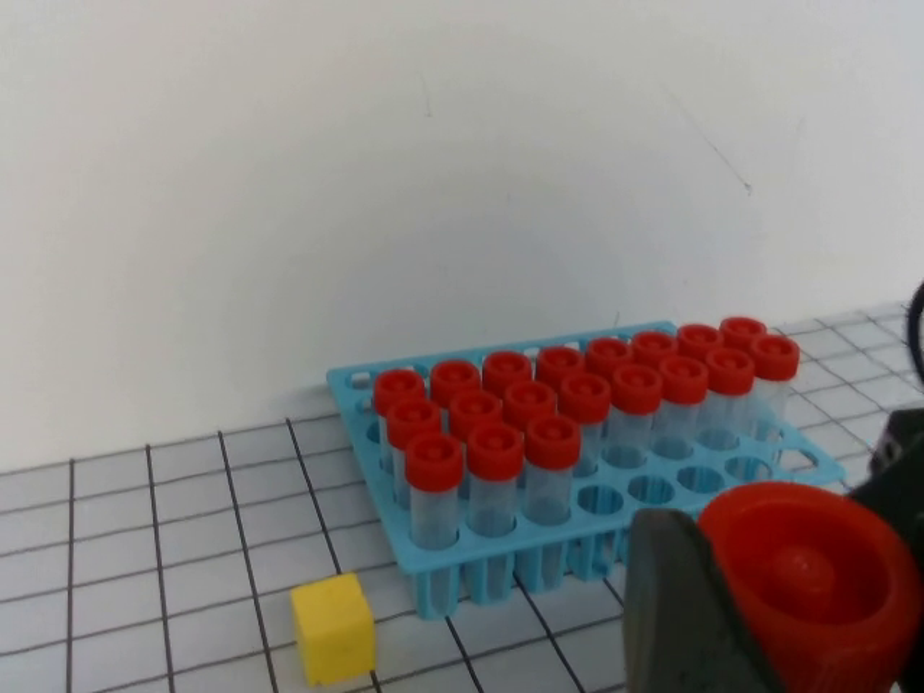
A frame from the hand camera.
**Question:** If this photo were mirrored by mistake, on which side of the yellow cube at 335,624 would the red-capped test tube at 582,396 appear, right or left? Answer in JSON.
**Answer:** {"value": "left"}

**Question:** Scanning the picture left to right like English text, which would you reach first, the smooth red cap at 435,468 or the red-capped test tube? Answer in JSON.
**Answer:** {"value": "the smooth red cap"}

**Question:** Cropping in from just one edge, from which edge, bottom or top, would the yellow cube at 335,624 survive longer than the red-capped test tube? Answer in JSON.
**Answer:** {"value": "top"}

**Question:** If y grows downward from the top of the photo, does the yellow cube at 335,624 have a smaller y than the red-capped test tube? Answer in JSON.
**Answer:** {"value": "no"}

